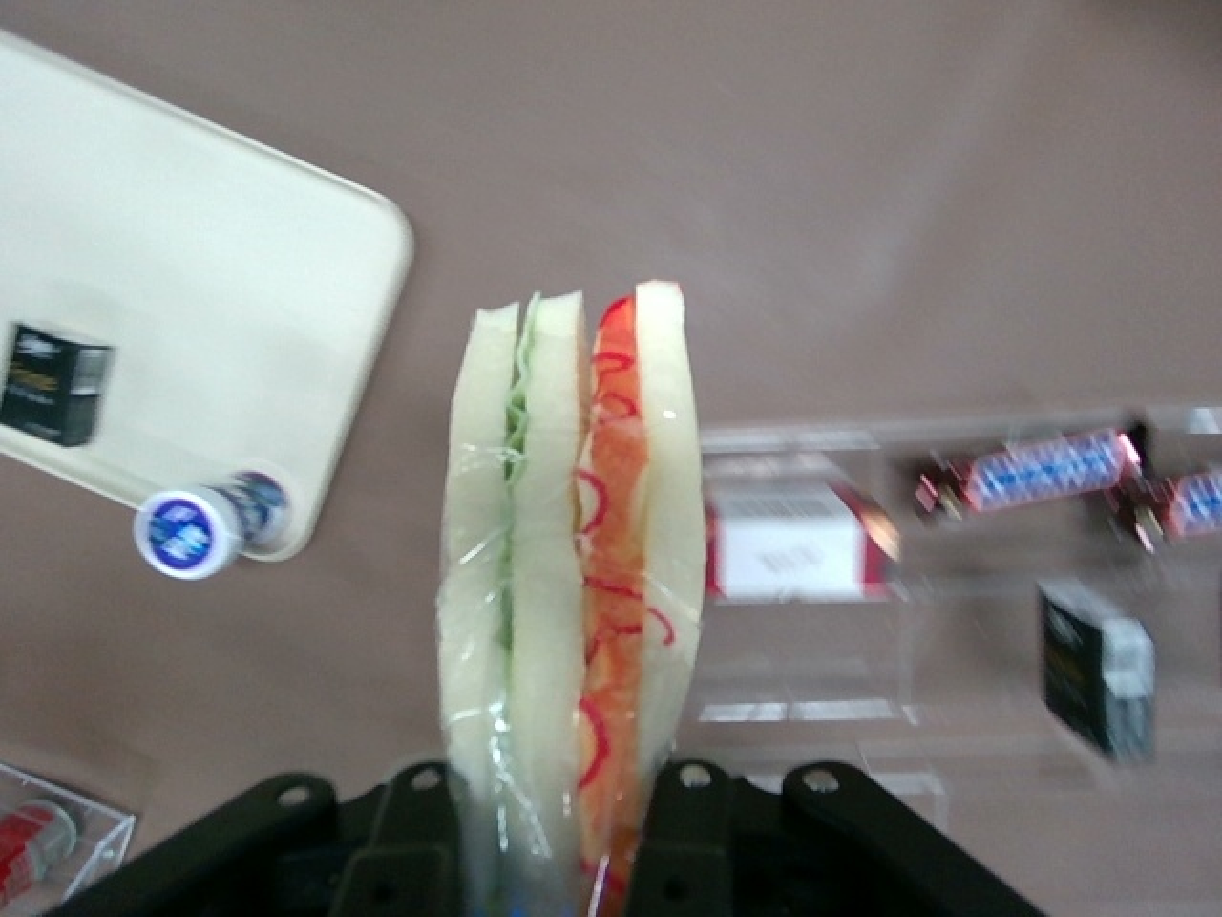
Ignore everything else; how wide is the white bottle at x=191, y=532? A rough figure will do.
~5 centimetres.

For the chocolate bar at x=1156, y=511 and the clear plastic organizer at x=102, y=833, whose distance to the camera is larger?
The clear plastic organizer.

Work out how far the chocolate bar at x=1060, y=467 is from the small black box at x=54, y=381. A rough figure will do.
~64 centimetres.

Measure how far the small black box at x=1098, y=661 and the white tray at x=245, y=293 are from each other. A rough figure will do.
~55 centimetres.

